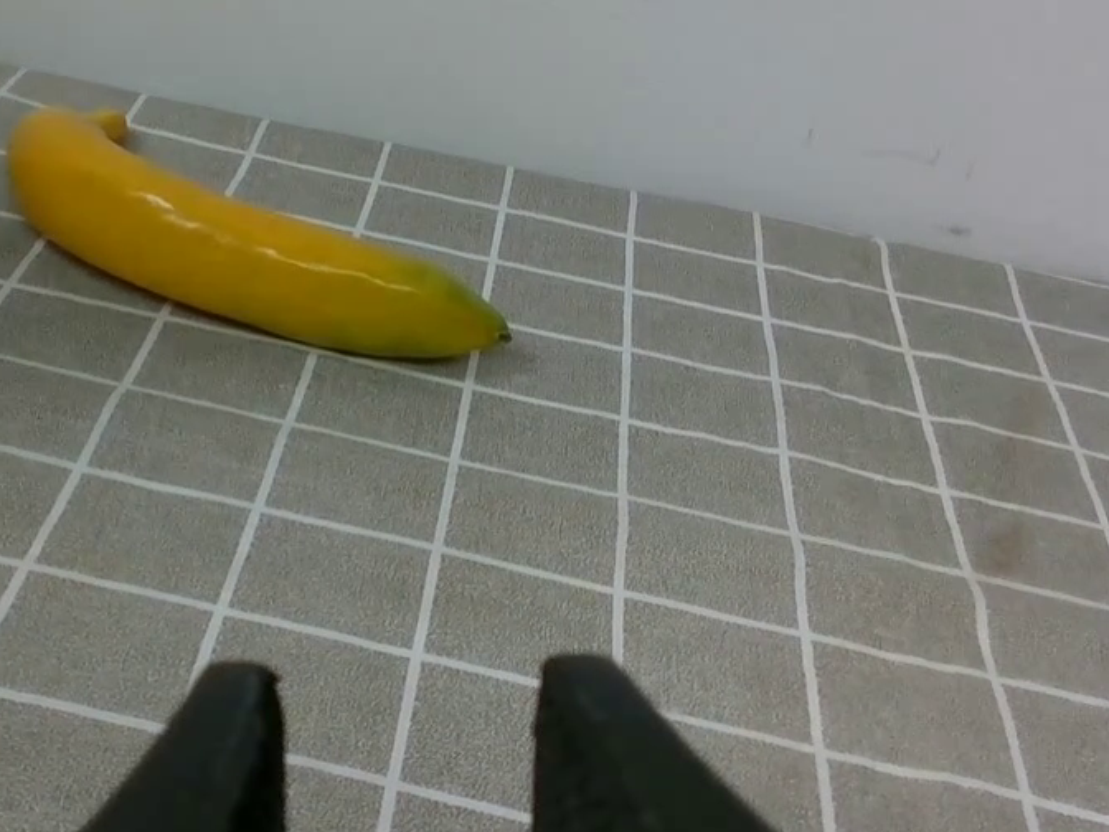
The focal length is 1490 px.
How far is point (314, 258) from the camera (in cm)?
45.9
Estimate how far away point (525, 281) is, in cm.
52.7
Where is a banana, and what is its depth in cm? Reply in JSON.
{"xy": [246, 264], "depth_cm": 46.1}
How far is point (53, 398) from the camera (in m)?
0.433
